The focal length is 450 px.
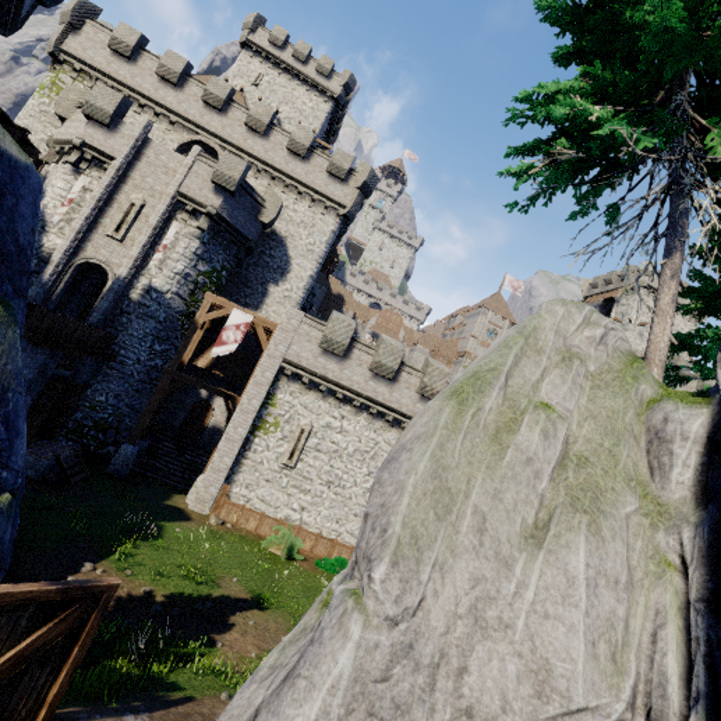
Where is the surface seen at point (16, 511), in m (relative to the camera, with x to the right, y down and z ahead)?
(-8.06, 3.49, 11.13)

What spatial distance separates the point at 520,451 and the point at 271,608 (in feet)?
50.0

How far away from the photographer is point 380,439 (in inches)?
969

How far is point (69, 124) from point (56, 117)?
152 inches

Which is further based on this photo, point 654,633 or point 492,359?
point 492,359

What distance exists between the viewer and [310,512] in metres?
23.5

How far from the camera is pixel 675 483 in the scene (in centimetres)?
322

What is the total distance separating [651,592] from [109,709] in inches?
355

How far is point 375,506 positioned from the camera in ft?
9.86

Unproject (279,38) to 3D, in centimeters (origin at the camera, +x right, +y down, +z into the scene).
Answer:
(-782, -3141, 4208)

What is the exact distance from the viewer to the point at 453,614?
8.41 ft

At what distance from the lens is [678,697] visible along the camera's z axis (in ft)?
7.61

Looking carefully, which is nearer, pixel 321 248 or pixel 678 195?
pixel 678 195

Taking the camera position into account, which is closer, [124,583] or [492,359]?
[492,359]

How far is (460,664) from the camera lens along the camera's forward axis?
2.45 meters

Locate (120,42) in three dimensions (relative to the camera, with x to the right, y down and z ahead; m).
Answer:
(-14.84, -19.80, 27.37)

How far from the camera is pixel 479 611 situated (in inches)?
102

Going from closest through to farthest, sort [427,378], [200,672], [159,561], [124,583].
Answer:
[200,672] < [124,583] < [159,561] < [427,378]

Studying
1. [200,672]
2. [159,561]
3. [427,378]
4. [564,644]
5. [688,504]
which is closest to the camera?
[564,644]

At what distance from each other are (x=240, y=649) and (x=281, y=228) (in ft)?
79.4

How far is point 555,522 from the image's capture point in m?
2.89

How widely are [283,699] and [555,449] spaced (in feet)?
7.58

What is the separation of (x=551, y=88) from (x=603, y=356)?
14.7 feet
